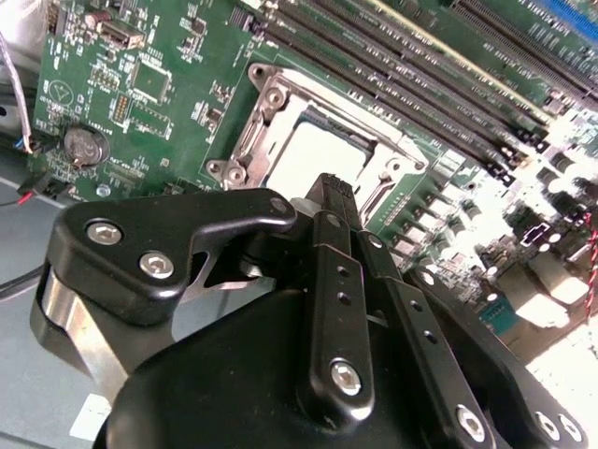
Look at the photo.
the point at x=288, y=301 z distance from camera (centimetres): 8.5
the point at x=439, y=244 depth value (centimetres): 21.6
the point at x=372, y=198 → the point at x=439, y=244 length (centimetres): 5.2
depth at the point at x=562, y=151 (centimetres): 18.6
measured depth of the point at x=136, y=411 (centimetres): 5.2
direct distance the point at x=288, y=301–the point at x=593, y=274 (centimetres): 17.3
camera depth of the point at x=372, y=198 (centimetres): 20.2
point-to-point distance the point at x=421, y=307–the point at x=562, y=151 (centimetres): 14.9
